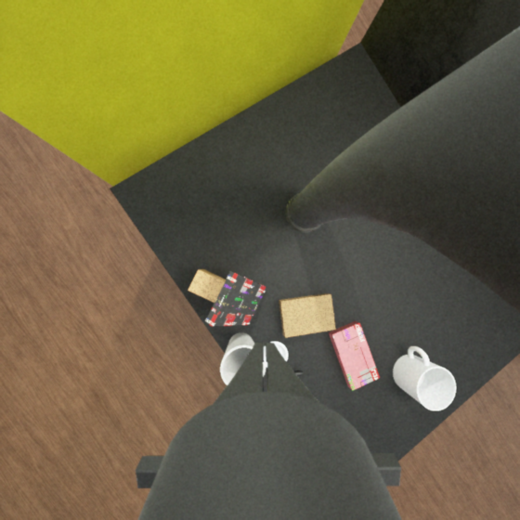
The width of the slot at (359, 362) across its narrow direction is 3.2 centimeters.
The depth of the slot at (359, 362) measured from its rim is 0.4 centimeters.
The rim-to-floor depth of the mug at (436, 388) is 7.0 centimeters.
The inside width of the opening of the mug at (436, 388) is 8.5 centimeters.
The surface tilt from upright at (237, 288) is 30°.
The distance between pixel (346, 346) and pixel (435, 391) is 22.3 centimeters.
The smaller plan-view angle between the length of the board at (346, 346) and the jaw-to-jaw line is 71°.
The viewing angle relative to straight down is 7°.
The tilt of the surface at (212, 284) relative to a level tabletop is 0°.
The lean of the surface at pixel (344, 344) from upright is 90°.
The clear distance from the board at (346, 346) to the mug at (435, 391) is 4.6 centimeters.
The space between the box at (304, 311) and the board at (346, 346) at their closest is 0.9 centimeters.
